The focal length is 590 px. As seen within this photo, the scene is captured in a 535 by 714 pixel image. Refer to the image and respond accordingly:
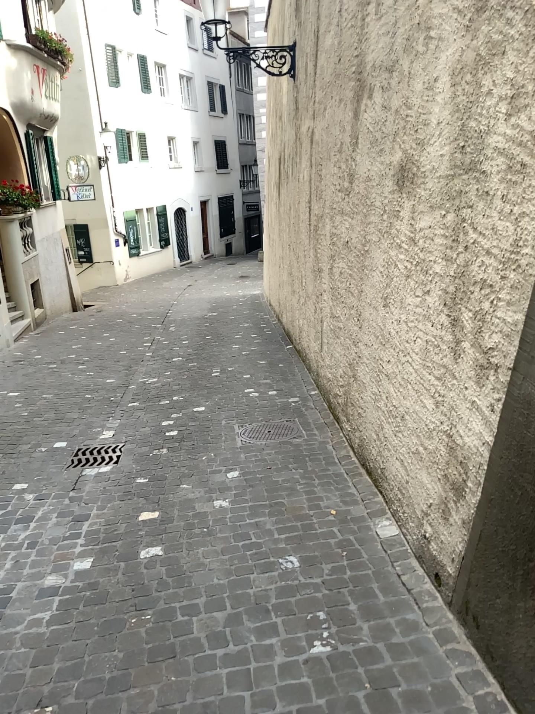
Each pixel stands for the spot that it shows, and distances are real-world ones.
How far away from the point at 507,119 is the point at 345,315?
92.7 inches

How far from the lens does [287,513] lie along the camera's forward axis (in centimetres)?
320

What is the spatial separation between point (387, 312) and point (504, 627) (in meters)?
1.56

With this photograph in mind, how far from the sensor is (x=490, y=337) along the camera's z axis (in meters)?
1.80

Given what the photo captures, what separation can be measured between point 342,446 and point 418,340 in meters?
1.89

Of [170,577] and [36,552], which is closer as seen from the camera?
[170,577]

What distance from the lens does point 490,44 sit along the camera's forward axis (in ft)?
5.88

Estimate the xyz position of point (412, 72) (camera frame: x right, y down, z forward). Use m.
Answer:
(0.62, -1.18, 2.53)

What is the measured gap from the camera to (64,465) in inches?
166

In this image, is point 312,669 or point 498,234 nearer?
point 498,234

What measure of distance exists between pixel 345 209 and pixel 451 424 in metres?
2.14

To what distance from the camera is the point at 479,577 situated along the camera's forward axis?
1.91 m

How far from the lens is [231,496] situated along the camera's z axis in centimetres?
349

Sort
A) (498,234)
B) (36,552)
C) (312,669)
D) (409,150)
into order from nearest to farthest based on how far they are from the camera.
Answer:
(498,234) < (312,669) < (409,150) < (36,552)

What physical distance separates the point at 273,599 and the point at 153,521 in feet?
3.46

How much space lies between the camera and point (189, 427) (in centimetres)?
489

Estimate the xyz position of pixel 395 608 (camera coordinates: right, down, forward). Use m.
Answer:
(0.50, 0.99, 2.28)

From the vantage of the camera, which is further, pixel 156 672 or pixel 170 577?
pixel 170 577

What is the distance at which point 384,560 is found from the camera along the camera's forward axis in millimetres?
2607

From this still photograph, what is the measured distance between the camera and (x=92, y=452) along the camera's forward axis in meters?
4.47

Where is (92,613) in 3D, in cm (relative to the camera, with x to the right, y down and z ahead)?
(-72, 109, 244)

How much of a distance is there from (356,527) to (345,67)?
2.87 meters

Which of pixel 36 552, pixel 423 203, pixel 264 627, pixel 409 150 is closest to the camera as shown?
pixel 264 627
